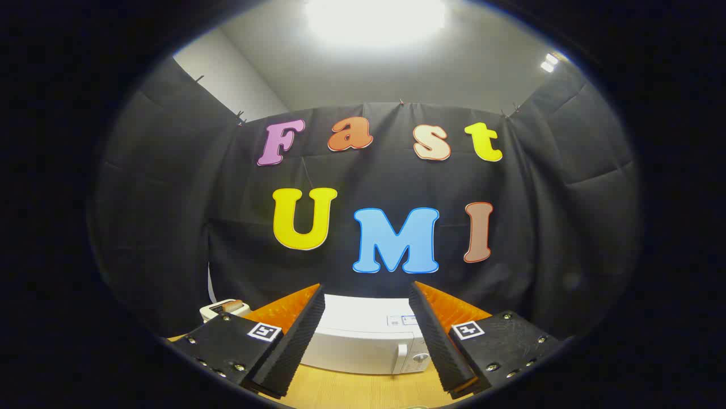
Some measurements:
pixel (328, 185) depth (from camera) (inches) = 30.4
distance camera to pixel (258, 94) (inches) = 54.1
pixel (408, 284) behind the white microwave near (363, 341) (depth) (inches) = 12.6
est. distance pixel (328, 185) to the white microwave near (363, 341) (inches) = 26.2
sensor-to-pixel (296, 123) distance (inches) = 34.8
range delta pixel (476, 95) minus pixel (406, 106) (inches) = 24.8
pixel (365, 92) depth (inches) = 69.6
